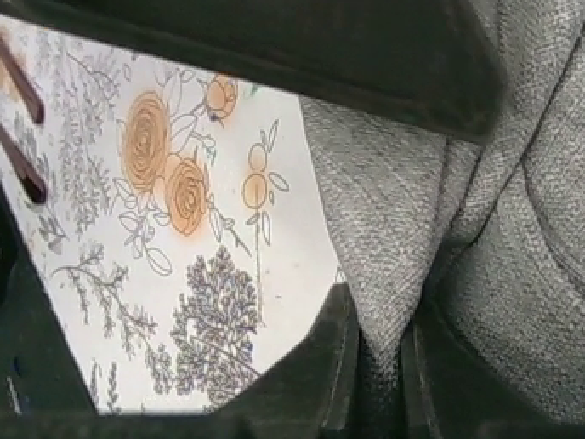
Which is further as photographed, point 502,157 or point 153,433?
point 502,157

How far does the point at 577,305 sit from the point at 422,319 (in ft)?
0.094

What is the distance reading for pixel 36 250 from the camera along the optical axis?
0.368 meters

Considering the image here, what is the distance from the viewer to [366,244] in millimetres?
127

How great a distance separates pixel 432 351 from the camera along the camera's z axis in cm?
10.4

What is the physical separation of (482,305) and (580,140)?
1.54 inches

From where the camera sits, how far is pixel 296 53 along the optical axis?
4.10 inches

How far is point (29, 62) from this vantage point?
38.9 centimetres

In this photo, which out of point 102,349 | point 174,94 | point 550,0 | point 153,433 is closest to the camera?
point 153,433

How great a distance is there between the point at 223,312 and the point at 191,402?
3.8 cm

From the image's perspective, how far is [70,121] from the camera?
33.7 cm

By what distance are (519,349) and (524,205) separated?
0.094 ft

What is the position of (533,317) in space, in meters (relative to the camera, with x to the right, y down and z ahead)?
(0.046, 0.019, 0.124)

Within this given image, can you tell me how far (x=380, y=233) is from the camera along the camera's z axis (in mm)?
127

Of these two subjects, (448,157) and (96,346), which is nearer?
(448,157)

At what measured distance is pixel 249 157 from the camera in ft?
0.698

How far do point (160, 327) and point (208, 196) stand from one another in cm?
5.7

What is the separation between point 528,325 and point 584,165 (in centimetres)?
3.3

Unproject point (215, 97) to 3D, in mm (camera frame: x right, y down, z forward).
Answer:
(-25, -41, 230)

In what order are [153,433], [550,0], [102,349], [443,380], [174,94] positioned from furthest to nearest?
1. [102,349]
2. [174,94]
3. [550,0]
4. [443,380]
5. [153,433]

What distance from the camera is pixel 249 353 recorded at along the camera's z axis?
0.209m

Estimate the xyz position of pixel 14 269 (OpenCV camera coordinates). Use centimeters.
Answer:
(-15.5, 2.8, 40.3)
